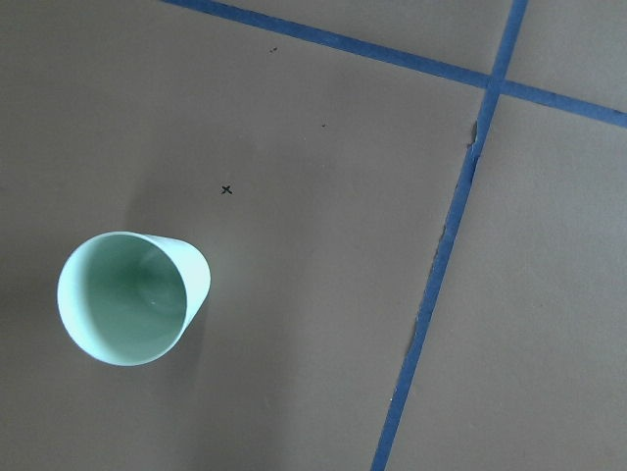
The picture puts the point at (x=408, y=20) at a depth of 13 inches.
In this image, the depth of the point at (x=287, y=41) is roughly 13 inches.
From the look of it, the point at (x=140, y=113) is 13 inches from the camera.
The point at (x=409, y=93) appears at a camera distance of 13 inches.
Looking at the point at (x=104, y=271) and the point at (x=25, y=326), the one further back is the point at (x=25, y=326).
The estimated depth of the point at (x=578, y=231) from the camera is 13 inches.
